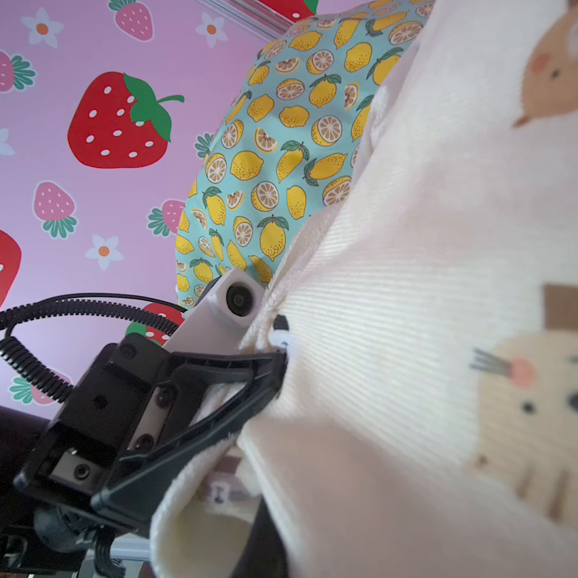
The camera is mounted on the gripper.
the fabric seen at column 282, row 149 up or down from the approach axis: Up.
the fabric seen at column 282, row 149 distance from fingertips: 30.5 centimeters.
